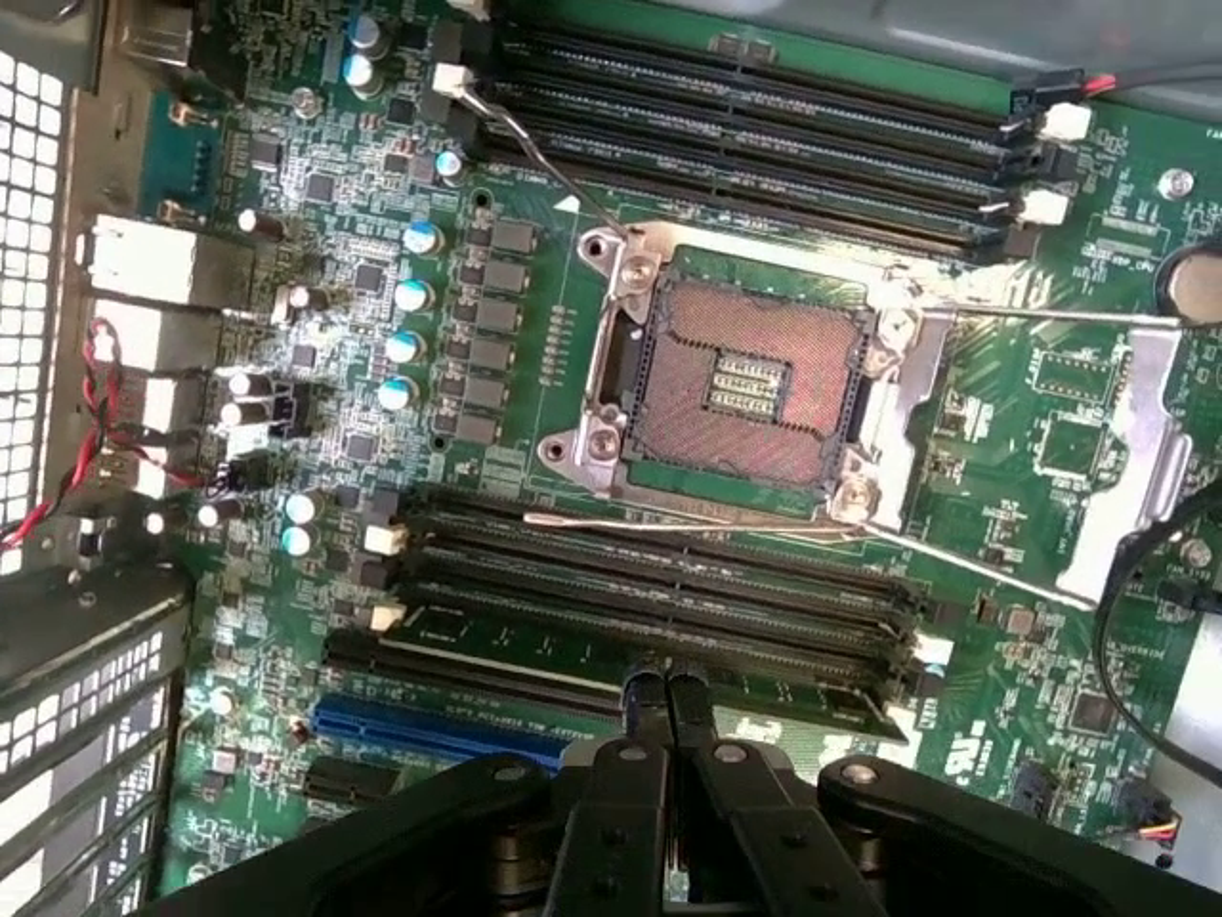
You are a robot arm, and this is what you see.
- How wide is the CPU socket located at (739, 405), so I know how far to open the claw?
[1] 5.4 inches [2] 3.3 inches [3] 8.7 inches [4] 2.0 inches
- 2
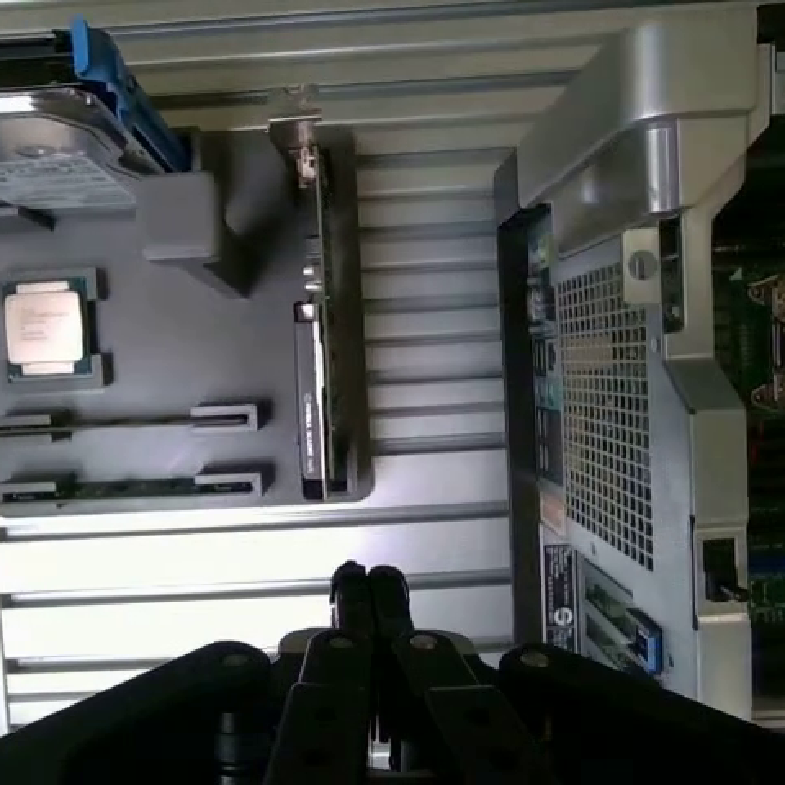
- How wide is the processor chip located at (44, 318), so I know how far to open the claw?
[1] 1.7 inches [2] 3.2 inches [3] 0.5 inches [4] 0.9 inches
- 1
